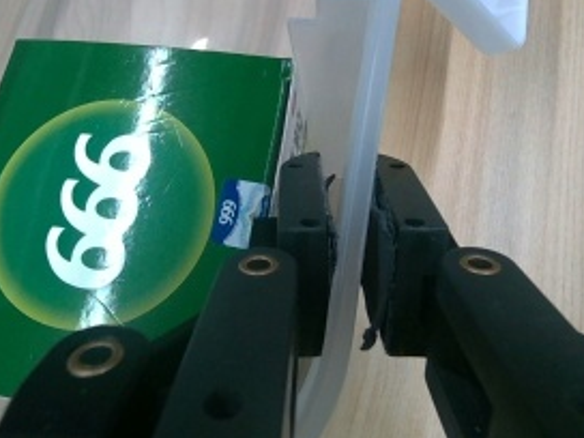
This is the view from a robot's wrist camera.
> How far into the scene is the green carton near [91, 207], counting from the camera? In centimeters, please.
11.0 centimeters
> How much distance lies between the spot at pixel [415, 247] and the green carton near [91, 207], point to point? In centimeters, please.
7.5 centimeters
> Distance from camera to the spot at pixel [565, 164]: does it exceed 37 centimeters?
No
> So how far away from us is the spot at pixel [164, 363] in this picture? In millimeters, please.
67 millimeters
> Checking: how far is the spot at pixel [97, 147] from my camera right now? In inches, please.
4.5 inches
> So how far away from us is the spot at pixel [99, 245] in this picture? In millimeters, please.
107 millimeters
